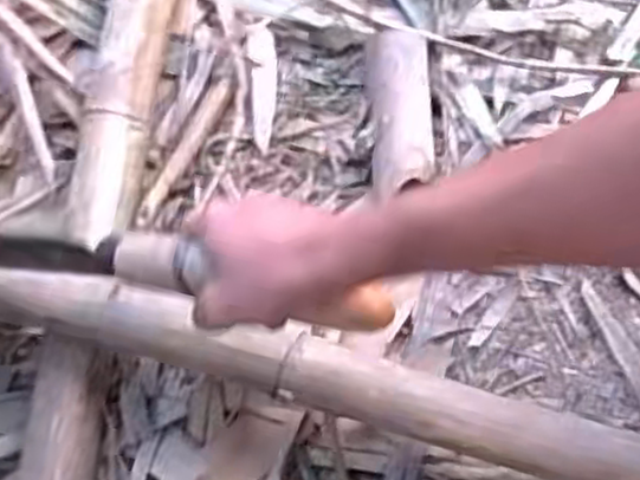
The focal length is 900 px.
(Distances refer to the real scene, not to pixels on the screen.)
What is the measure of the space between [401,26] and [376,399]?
1.148 ft

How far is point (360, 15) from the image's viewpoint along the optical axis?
0.804 metres

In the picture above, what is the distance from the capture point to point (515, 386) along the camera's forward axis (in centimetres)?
71.0

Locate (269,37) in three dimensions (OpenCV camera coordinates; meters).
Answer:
(-0.040, -0.179, 0.828)

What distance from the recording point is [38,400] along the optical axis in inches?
28.47

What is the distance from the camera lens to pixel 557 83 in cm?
79.6

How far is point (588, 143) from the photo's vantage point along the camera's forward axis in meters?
0.386

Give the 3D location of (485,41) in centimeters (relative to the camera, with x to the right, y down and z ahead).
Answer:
(15.5, -18.2, 82.2)

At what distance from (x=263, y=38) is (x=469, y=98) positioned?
0.188 metres

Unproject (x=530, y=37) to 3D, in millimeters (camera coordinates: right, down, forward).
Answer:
(196, -187, 819)

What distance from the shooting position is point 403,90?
2.542 ft

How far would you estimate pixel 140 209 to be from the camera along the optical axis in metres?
0.760

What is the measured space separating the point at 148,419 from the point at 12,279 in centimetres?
14.5

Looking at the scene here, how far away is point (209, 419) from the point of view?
718 millimetres

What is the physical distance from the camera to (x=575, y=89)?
79.3 cm
